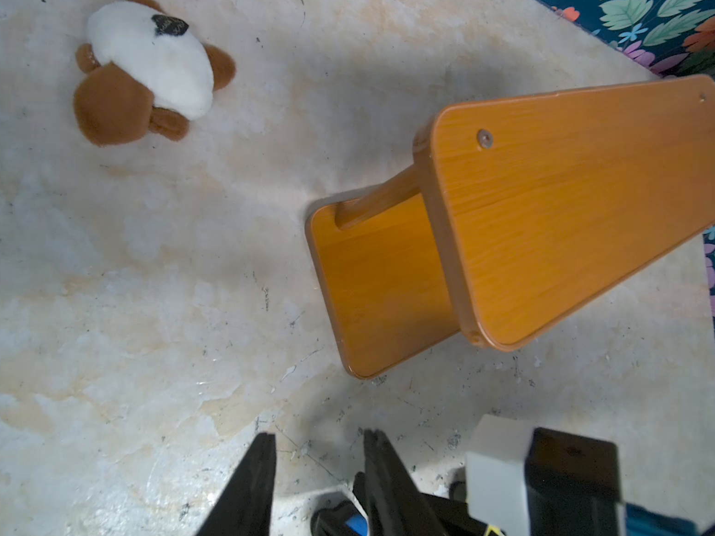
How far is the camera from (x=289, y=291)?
0.236 m

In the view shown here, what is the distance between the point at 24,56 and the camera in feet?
0.558

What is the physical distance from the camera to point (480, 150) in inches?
5.17

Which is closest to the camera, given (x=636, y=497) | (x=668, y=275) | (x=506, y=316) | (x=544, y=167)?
(x=506, y=316)

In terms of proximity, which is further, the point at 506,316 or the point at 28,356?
the point at 28,356

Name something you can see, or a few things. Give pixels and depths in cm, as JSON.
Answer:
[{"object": "plush toy", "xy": [145, 66], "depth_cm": 17.3}]

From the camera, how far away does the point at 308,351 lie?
0.238 m

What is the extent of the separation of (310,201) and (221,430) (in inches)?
6.82

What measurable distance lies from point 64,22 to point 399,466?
0.301 m

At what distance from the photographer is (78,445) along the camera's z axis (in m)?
0.163

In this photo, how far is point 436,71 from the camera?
34.2 cm

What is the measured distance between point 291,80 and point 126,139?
14.0cm

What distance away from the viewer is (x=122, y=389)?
17.7cm

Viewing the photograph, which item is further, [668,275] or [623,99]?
[668,275]

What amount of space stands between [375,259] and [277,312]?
9.3 cm

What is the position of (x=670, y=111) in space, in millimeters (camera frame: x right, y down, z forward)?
(201, -95, 224)

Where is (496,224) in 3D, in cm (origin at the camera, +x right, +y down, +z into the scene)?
(5.5, -1.7, 13.2)

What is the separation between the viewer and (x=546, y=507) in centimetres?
9.7
